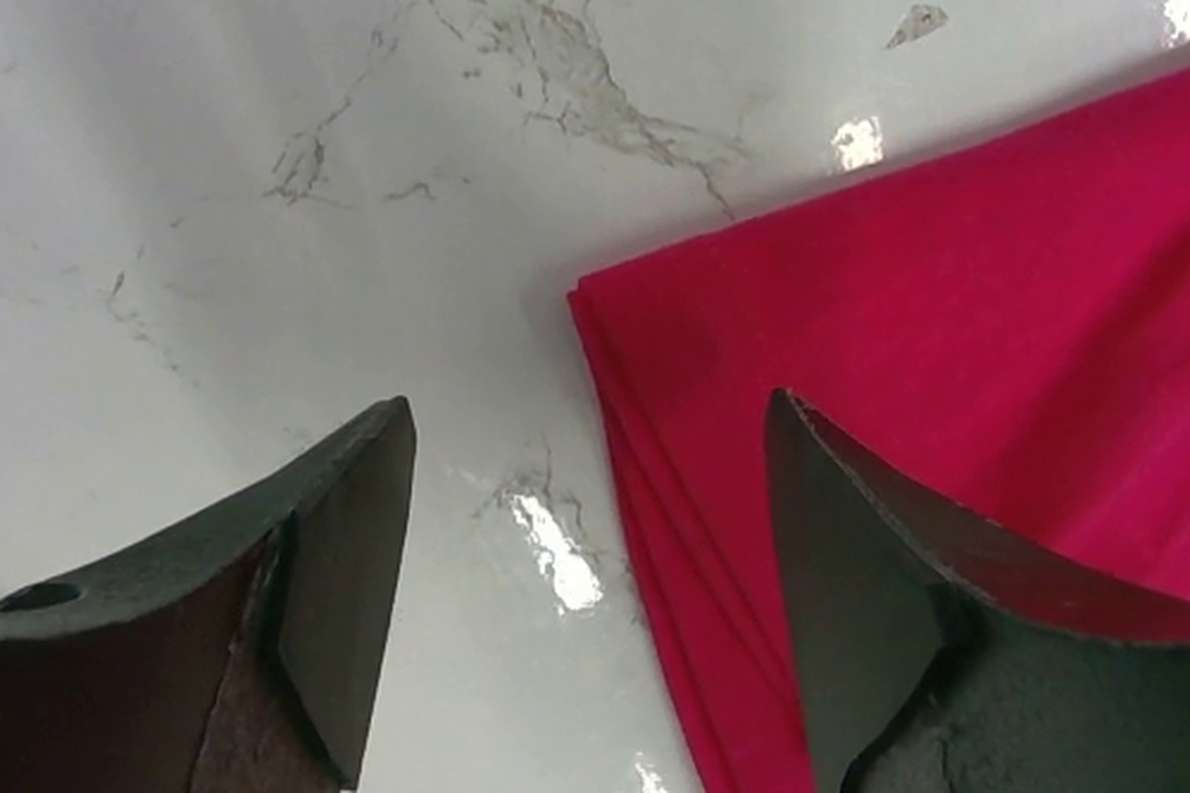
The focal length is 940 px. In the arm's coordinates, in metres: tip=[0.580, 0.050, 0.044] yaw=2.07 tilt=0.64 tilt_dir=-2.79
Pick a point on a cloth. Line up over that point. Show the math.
Cloth: pixel (1074, 320)
Where the gripper would land: (571, 367)
Offset right in the picture: about 0.099 m
Offset up in the picture: about 0.006 m
Picture right, in the arm's axes = (cos(yaw), sin(yaw)) = (cos(2.07), sin(2.07)) = (-0.479, 0.878)
Picture up, in the arm's axes = (-sin(yaw), cos(yaw)) = (-0.878, -0.479)
Move = offset right * picture right + offset up * picture up = 0.099 * (-0.479, 0.878) + 0.006 * (-0.878, -0.479) = (-0.053, 0.084) m
Target = tip + move = (0.580, 0.050) + (-0.053, 0.084) = (0.527, 0.134) m
Length of the move = sqrt((-0.053)^2 + 0.084^2) = 0.099 m
Lined up before the move (within 0.02 m)? 0.099 >= 0.02, so no
